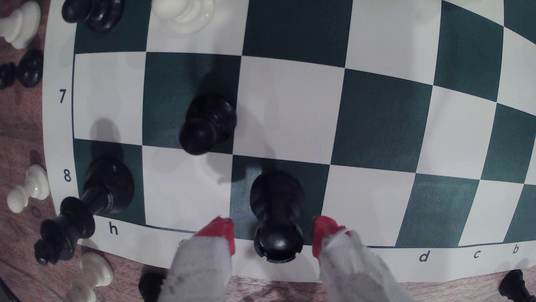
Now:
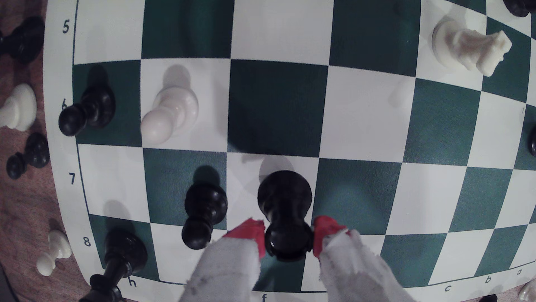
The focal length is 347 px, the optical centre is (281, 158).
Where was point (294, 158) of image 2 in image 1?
[317, 68]
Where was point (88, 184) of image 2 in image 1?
[79, 101]
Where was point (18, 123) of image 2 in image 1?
[16, 37]
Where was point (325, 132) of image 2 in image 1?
[352, 41]
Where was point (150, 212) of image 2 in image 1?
[144, 132]
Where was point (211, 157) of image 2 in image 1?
[223, 61]
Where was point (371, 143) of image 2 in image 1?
[401, 60]
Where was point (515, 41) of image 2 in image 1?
out of view
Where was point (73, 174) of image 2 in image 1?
[63, 91]
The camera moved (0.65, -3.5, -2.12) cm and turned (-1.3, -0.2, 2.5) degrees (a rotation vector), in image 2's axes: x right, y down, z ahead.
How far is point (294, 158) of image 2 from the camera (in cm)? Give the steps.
In image 1: (317, 68)
Lens distortion: small
Without the rotation = (317, 68) rotated by (1.3, 0.2, -2.5) degrees = (314, 58)
Shift in y = 58 − 158 = -100 px
Pixels from centre = 58 − 158 = -100 px
Depth = (focal length × move down − pixels from centre × move ahead) / shift = (347 × (-3.5) − (-100) × (-2.12)) / (-100) = (-1214.5 − 212) / (-100) = -1426.5 / (-100) = 14.3 cm
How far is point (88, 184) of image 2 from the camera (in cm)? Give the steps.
In image 1: (79, 101)
Lens distortion: too large to triangulate
Depth by eye ≈ 13.8 cm
